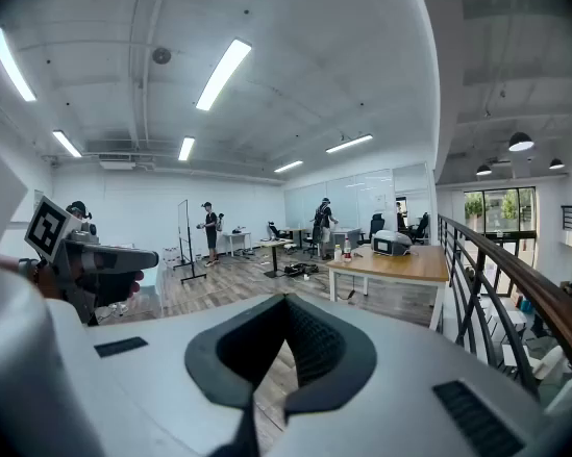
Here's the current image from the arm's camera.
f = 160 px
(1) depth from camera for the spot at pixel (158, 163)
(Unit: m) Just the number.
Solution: 3.52
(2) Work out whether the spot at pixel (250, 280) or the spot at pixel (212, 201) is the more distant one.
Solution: spot at pixel (212, 201)
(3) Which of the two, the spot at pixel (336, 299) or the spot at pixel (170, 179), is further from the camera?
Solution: spot at pixel (170, 179)
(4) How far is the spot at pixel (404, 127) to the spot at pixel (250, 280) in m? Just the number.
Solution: 5.41
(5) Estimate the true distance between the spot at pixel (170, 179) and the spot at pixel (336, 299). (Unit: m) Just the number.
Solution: 5.45
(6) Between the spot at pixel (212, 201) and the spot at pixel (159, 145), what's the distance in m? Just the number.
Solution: 2.42
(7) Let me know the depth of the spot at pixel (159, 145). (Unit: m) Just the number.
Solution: 3.40
